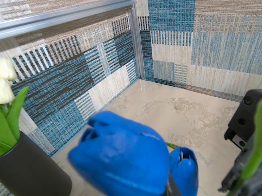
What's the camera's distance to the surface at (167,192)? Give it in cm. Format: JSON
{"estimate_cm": 7.5}

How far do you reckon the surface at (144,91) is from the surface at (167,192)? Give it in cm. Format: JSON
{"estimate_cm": 67.5}

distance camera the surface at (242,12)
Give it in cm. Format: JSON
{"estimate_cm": 44.9}

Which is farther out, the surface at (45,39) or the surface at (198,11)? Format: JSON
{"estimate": "surface at (198,11)"}

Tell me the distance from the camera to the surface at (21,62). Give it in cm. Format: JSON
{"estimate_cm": 43.2}

